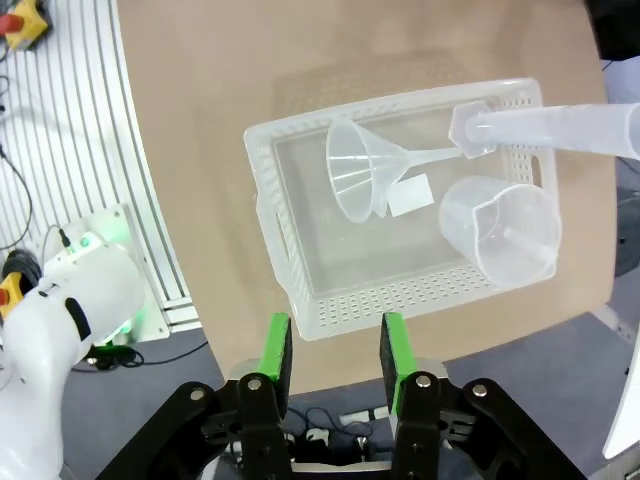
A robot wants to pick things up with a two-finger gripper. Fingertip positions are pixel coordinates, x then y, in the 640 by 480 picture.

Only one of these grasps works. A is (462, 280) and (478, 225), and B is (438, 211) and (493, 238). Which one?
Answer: B

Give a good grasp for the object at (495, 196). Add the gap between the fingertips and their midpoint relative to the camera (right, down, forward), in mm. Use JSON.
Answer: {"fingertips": [[437, 210], [493, 236]], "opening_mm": 65, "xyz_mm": [132, -20, 314]}

